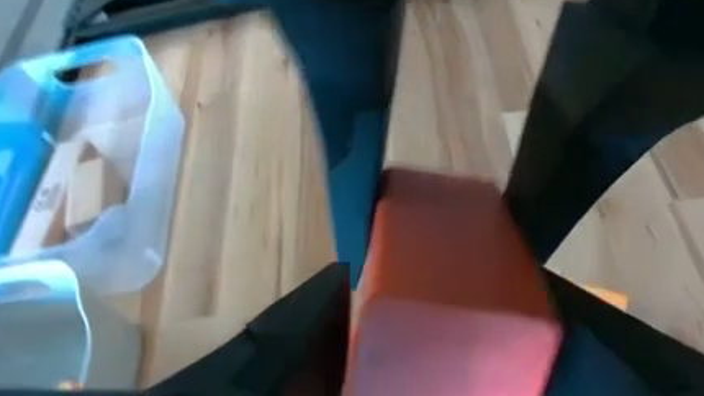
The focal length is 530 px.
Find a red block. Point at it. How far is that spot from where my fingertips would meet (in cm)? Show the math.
Where the fingertips would meet: at (442, 290), depth ≈ 11.0 cm
Red block: at (457, 339), depth ≈ 8.2 cm
Forward = object depth − fingertip depth = 8.2 − 11.0 = -2.8 cm
Right of the fingertips ≈ 0.0 cm
Down from the fingertips ≈ 0.3 cm
Straight-line distance = √(forward² + right² + down²) = √((-2.8)² + 0.0² + 0.3²) = 2.8 cm
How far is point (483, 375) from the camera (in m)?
0.08
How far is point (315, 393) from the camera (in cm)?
7.4
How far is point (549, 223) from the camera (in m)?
0.12
